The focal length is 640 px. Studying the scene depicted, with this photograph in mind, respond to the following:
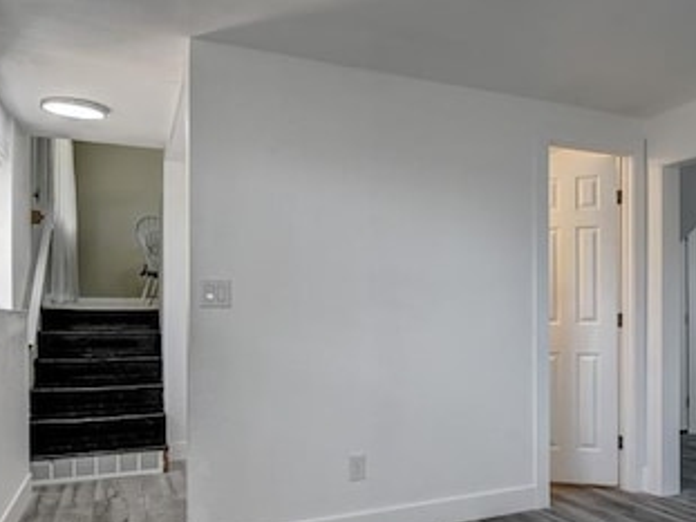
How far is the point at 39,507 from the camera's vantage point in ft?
13.2

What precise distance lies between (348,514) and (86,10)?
97.4 inches

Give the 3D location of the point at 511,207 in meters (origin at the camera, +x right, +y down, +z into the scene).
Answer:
(0.94, -0.30, 3.57)

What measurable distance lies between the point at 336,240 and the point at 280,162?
0.45 m

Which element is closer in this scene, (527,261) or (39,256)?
(527,261)

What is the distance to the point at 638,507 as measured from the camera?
3.34 meters

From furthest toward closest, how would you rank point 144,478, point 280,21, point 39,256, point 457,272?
point 39,256, point 144,478, point 457,272, point 280,21

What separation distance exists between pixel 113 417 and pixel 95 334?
0.99m

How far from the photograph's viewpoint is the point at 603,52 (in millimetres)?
2904

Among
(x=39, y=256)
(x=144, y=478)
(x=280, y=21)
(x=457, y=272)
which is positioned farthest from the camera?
(x=39, y=256)

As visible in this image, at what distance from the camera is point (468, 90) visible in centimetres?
354

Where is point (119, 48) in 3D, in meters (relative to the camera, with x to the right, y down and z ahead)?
(-1.00, -0.96, 3.28)

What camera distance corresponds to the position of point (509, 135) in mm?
3602

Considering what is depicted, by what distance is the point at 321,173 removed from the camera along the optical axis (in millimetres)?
3265

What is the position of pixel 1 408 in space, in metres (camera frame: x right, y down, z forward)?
(-1.69, 0.76, 3.52)

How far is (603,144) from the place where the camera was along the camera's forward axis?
3757 mm

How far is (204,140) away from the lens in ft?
10.2

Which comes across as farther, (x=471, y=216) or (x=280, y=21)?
(x=471, y=216)

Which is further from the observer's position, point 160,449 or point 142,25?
point 160,449

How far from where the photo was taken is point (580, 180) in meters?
4.07

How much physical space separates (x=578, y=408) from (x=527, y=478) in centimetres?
73

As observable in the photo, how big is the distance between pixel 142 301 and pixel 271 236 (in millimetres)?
4452

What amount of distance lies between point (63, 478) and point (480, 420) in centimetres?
289
